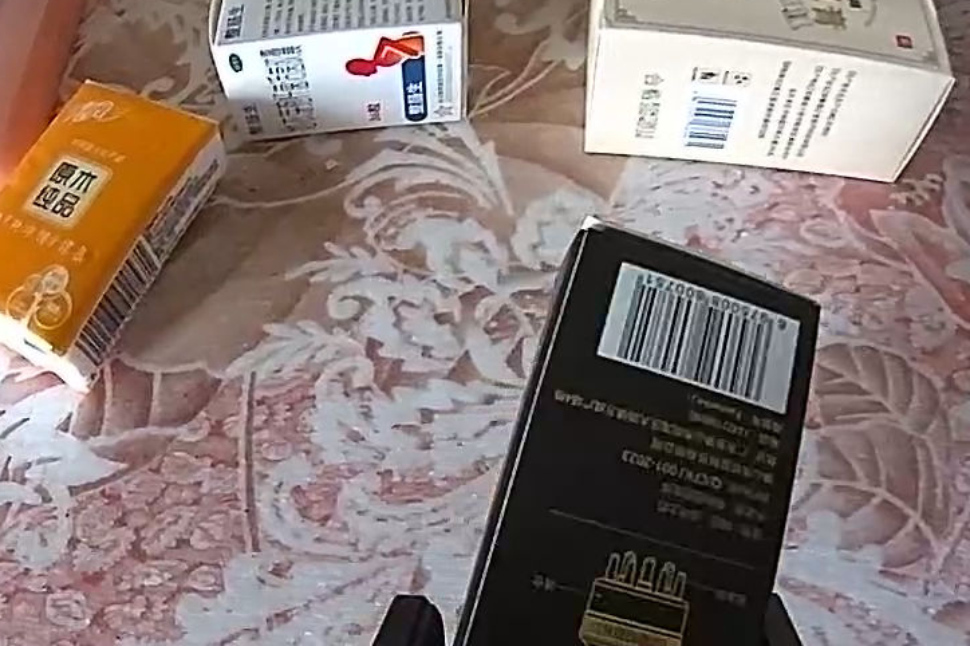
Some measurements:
Would the orange tissue pack have to move leftward in the picture to reach its centre?
no
Which of the barcode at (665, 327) or the black box at (612, 617) would leave less free room in a box after being packed?
the black box
After turning this image a quarter turn counterclockwise, is the orange tissue pack below or above the barcode?
below
If an opening were sized for the barcode but the black box at (612, 617) needed to pass through, would it be too wide or too narrow?
too narrow
Would the barcode lead if the barcode and the orange tissue pack got reeled in toward the camera together?
yes
Turn this picture through a full turn: is the barcode then on the right or left of it?
right
